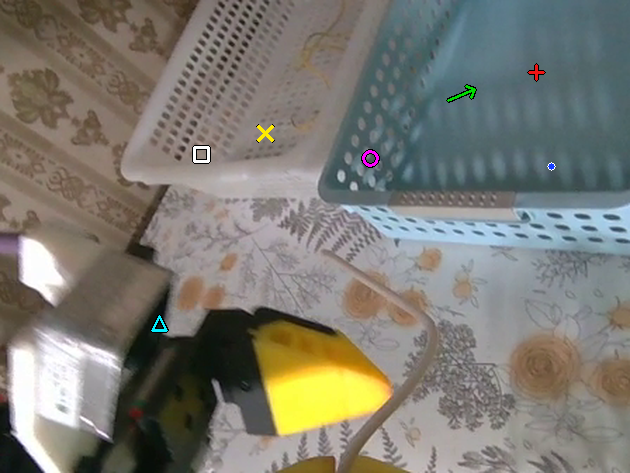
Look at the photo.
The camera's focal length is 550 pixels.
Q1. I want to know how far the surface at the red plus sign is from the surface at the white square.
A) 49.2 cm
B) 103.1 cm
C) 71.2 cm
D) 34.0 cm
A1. D)

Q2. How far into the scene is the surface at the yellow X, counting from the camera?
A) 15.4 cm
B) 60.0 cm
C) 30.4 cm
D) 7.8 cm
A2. B)

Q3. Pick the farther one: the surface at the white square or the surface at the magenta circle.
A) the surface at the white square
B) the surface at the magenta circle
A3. A)

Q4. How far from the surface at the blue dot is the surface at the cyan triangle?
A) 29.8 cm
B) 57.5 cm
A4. A)

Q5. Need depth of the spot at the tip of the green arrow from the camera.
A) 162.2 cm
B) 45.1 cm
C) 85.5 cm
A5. B)

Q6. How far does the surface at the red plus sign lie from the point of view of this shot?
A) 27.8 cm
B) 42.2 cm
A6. B)

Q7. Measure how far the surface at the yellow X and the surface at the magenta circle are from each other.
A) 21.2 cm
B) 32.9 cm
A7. A)

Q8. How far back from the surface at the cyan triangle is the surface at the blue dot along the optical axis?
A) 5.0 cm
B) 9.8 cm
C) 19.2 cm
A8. C)

